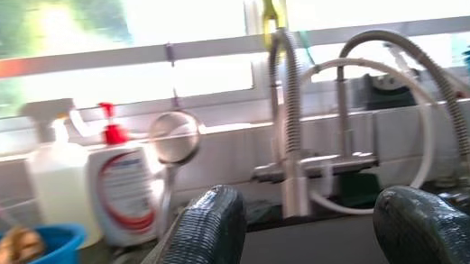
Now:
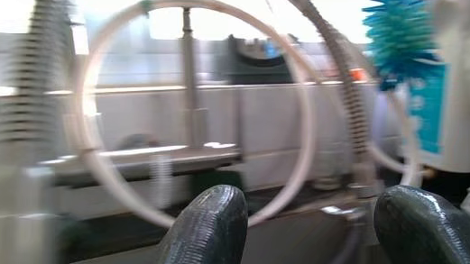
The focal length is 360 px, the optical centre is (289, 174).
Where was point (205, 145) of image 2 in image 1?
[352, 154]
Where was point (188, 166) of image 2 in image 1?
[341, 169]
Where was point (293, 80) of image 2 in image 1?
[415, 103]
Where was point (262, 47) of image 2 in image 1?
[390, 80]
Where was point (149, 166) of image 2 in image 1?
[318, 168]
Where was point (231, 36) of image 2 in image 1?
[367, 75]
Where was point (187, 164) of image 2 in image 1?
[340, 167]
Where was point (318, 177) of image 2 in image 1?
[439, 177]
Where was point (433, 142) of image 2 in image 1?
out of view
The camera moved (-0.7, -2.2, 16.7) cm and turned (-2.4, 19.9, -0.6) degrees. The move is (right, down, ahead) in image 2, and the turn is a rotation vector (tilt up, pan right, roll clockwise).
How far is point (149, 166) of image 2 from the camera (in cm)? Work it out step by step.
In image 1: (318, 168)
Lens distortion: small
With the camera's turn undone = (318, 168) rotated by (2.4, -19.9, 0.6) degrees = (191, 152)
Parallax in x = 191 - 149 = 42 px
Pixels from centre = 191 - 289 = -98 px
Depth = (focal length · move right - pixels from centre · move ahead) / parallax = (360 · (-0.7) - (-98) · 16.7) / 42 = (-252 - (-1636.6)) / 42 = 1384.6 / 42 = 33.0 cm
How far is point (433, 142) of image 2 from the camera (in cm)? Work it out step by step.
In image 1: out of view, so can't triangulate
Estimated depth ≈ 42.6 cm
